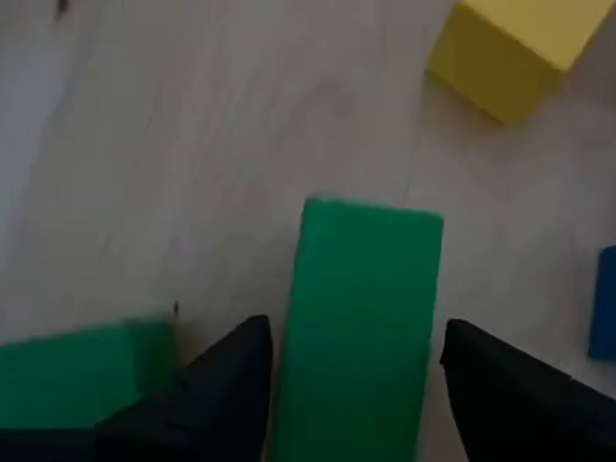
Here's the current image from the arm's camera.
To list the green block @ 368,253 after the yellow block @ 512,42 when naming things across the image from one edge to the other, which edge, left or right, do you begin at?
right
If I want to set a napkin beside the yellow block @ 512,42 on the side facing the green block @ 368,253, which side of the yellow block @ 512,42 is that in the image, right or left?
left
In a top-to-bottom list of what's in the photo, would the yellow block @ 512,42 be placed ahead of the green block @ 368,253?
yes
